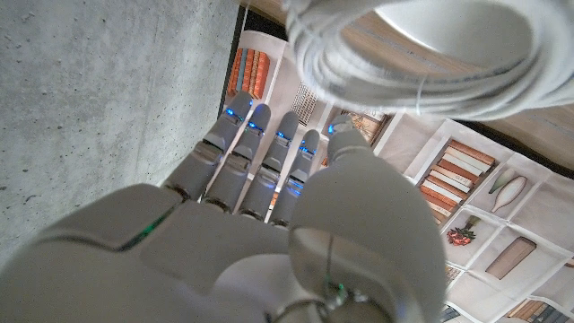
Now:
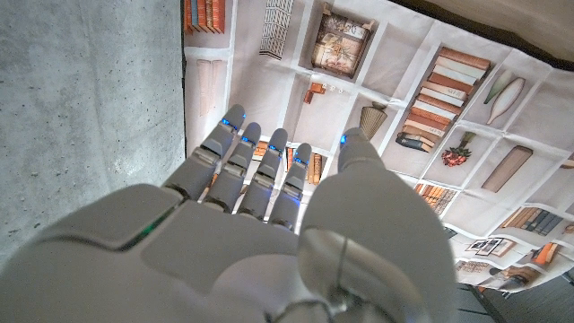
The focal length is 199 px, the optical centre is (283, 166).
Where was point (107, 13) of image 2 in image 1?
[168, 71]
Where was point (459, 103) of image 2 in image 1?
[466, 189]
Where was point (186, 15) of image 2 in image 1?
[231, 81]
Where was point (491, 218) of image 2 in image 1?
[496, 305]
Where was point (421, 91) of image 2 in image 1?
[430, 172]
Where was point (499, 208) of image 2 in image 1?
[504, 296]
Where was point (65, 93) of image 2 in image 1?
[120, 136]
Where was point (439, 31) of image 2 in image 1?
[449, 127]
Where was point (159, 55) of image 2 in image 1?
[197, 100]
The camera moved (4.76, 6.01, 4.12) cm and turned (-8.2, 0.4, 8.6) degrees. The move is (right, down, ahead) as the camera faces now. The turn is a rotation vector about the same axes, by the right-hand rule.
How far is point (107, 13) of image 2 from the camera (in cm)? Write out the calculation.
In image 1: (168, 71)
Lens distortion: small, but non-square pixels can throw off triangulation
Depth ≈ 42.5 cm
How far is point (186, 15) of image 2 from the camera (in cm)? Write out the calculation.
In image 1: (231, 81)
Lens distortion: small, but non-square pixels can throw off triangulation
Depth ≈ 46.4 cm
